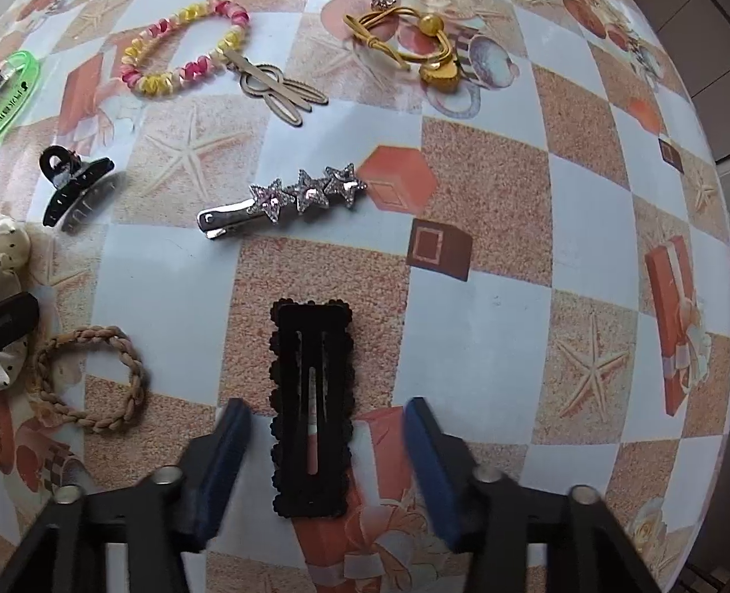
Question: Distance of the spot at [271, 477] relative to the spot at [60, 493]?
Options: 28.8 centimetres | 12.1 centimetres | 7.8 centimetres | 18.6 centimetres
Answer: 7.8 centimetres

Question: i need the depth for the spot at [60, 493]
Options: 5.1 centimetres | 23.1 centimetres | 10.8 centimetres
Answer: 5.1 centimetres

Question: does the spot at [609, 464] sit further than 30 centimetres away from the lens
Options: Yes | No
Answer: No

Question: Under 23 centimetres from the camera, the spot at [445, 167]?
Options: No | Yes
Answer: Yes

Question: Any idea how far the spot at [246, 564] is from the spot at [445, 167]?
Options: 4.2 centimetres | 39.2 centimetres | 8.8 centimetres | 18.6 centimetres
Answer: 18.6 centimetres

